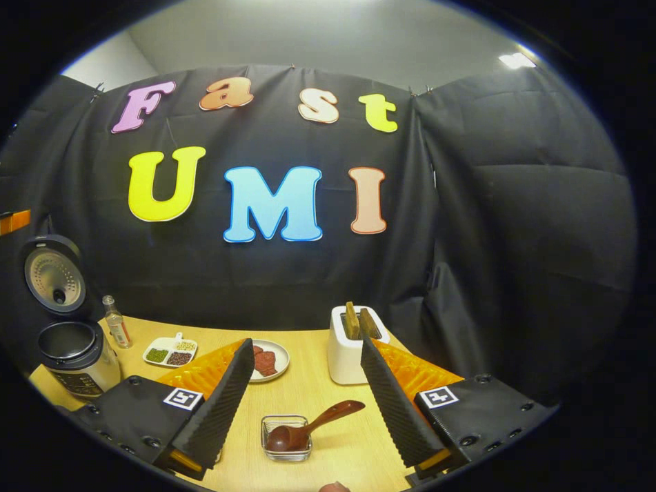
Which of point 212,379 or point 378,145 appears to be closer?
point 212,379

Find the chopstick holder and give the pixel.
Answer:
(347, 362)

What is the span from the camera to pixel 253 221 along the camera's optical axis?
70.6 centimetres

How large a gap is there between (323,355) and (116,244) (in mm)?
843

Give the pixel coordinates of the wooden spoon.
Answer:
(302, 433)

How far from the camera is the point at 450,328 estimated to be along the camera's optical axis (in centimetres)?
74.9

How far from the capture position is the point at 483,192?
26.92 inches

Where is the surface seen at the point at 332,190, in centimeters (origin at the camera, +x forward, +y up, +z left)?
(78.9, 22.9, -1.8)

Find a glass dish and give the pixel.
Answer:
(265,431)

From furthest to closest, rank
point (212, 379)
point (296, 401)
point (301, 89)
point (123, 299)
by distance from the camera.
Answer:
point (301, 89)
point (123, 299)
point (296, 401)
point (212, 379)

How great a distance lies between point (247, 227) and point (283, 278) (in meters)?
0.231

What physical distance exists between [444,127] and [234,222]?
3.521 ft

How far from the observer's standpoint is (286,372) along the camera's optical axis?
0.457 metres

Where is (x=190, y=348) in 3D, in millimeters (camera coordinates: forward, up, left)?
(466, -328, 376)

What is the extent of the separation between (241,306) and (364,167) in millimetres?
757

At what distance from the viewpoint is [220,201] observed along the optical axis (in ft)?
2.188

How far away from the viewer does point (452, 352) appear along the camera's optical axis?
69.8cm

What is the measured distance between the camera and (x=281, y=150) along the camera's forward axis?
0.730 metres

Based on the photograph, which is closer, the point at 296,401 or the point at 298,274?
the point at 296,401

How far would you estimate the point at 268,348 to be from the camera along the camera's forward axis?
0.541 m
